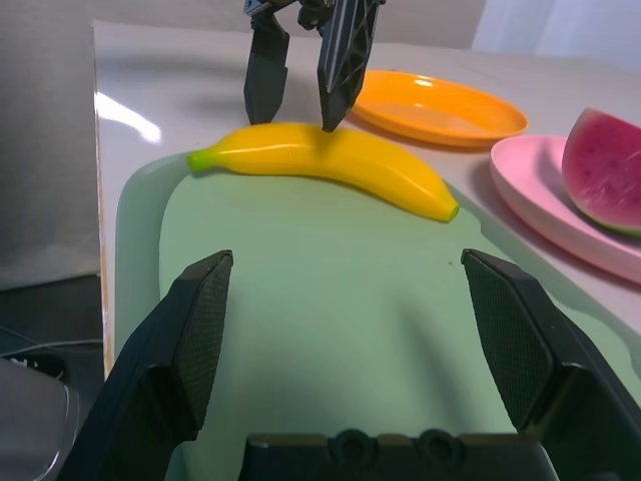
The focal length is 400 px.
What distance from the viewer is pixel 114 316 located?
0.16 meters

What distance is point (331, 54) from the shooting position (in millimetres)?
226

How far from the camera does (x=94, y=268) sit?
3.501 feet

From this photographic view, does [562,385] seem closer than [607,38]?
Yes

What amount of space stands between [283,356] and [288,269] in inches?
2.04

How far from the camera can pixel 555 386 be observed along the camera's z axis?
0.08m

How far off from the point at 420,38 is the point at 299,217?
1020 millimetres

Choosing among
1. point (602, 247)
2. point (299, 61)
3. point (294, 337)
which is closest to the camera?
point (294, 337)

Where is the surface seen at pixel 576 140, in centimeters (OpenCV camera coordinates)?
(18.9, -7.2, 28.2)

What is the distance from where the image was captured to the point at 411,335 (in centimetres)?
16.8

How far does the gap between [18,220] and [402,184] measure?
1.00 m

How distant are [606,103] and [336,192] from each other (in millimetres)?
591

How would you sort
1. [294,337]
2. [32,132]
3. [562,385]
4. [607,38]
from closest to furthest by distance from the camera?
[562,385] → [294,337] → [32,132] → [607,38]

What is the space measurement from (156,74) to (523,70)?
0.70 meters

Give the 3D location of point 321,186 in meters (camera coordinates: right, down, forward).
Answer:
(0.004, -0.036, 0.266)

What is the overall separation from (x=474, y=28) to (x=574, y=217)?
105.4 centimetres

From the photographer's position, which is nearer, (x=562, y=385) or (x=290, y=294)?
(x=562, y=385)

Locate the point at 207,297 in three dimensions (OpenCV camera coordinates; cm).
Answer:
(-2.8, 1.5, 10.4)

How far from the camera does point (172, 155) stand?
0.900 ft

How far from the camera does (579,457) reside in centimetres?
7.6

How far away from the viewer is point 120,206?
219mm

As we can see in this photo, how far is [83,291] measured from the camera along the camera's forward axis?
1.07m

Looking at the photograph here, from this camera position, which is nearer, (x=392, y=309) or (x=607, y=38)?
(x=392, y=309)
